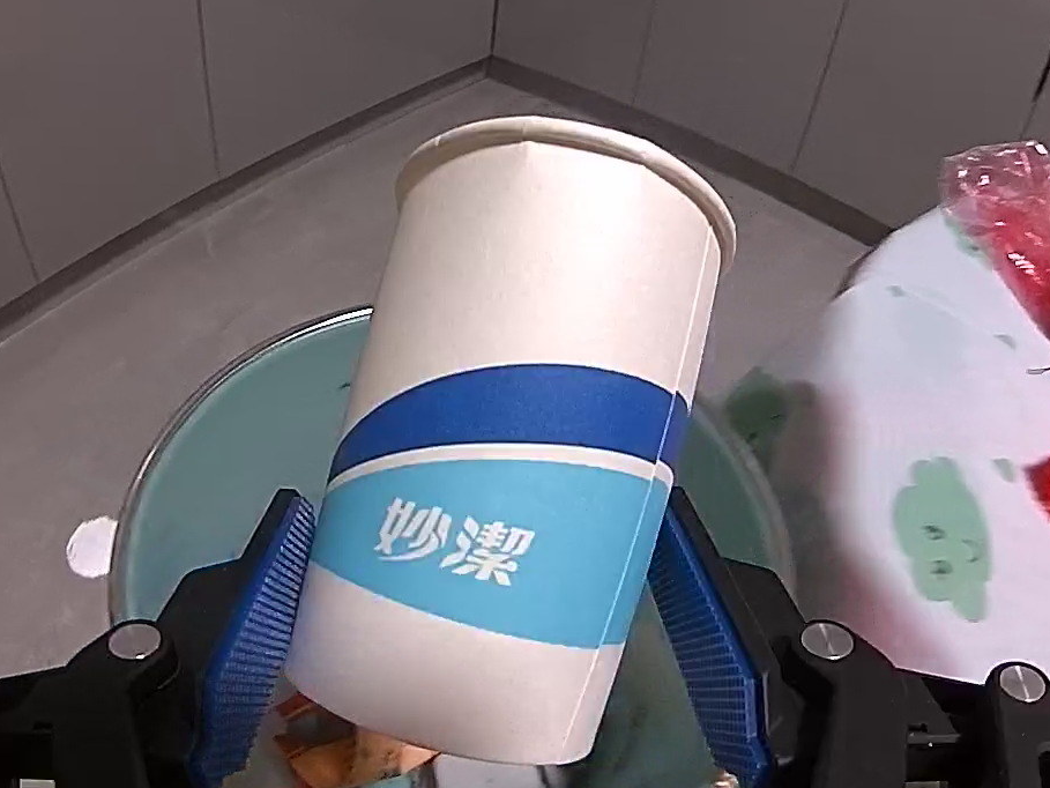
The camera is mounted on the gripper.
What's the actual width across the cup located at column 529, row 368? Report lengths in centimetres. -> roughly 4.7cm
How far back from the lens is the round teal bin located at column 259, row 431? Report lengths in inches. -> Estimated at 10.7in.
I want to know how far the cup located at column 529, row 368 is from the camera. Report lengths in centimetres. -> The camera is 9.0cm from the cup located at column 529, row 368.
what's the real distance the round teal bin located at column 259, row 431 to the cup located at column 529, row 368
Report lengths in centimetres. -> Around 20.6cm.
